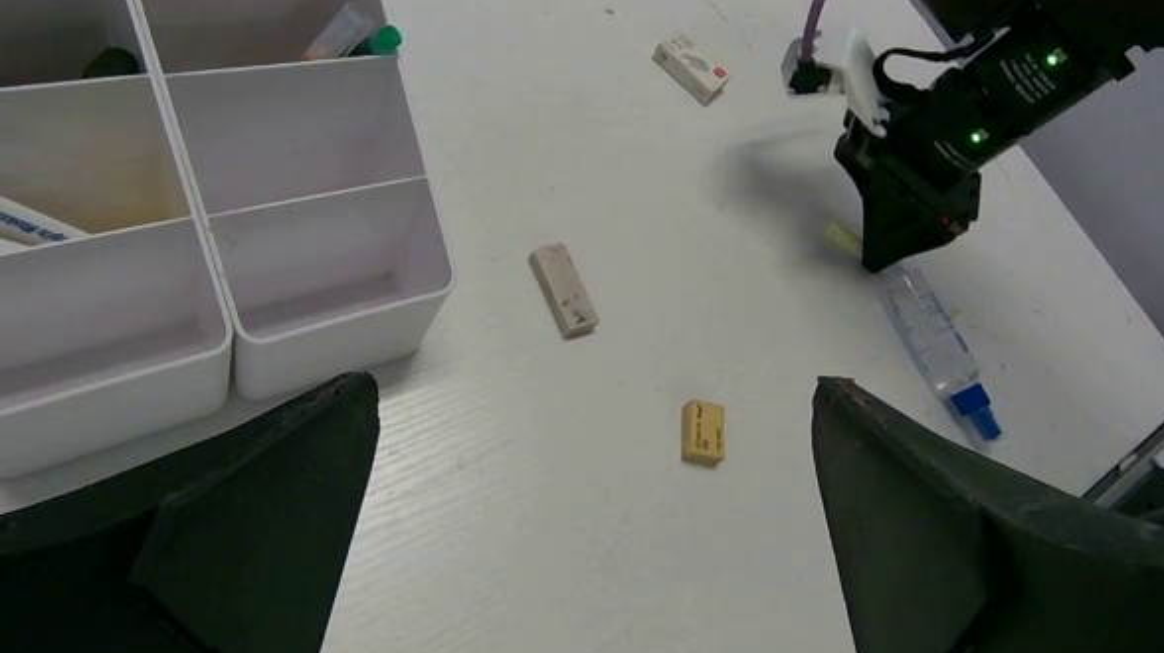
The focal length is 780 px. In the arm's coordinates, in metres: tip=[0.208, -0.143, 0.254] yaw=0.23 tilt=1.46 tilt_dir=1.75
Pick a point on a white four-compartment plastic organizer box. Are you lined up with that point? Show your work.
White four-compartment plastic organizer box: pixel (179, 206)
Going straight down, the gripper lands at: (371, 612)
Error right in the picture ≈ -0.112 m
Error up in the picture ≈ 0.132 m
Picture right, in the arm's axes = (cos(yaw), sin(yaw)) = (cos(0.23), sin(0.23)) = (0.974, 0.228)
Picture up, in the arm's axes = (-sin(yaw), cos(yaw)) = (-0.228, 0.974)
Move = error right * picture right + error up * picture up = -0.112 * (0.974, 0.228) + 0.132 * (-0.228, 0.974) = (-0.139, 0.103) m
Target = tip + move = (0.208, -0.143) + (-0.139, 0.103) = (0.069, -0.040) m
Distance to move = sqrt((-0.139)^2 + 0.103^2) = 0.173 m
Lined up (within 0.02 m)? 0.173 >= 0.02, so no
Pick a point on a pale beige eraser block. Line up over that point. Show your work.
Pale beige eraser block: pixel (551, 266)
Going straight down, the gripper lands at: (371, 612)
Error right in the picture ≈ 0.067 m
Error up in the picture ≈ 0.194 m
Picture right, in the arm's axes = (cos(yaw), sin(yaw)) = (cos(0.23), sin(0.23)) = (0.974, 0.228)
Picture up, in the arm's axes = (-sin(yaw), cos(yaw)) = (-0.228, 0.974)
Move = error right * picture right + error up * picture up = 0.067 * (0.974, 0.228) + 0.194 * (-0.228, 0.974) = (0.021, 0.204) m
Target = tip + move = (0.208, -0.143) + (0.021, 0.204) = (0.229, 0.061) m
Distance to move = sqrt(0.021^2 + 0.204^2) = 0.205 m
Already lined up (within 0.02 m)? 0.205 >= 0.02, so no
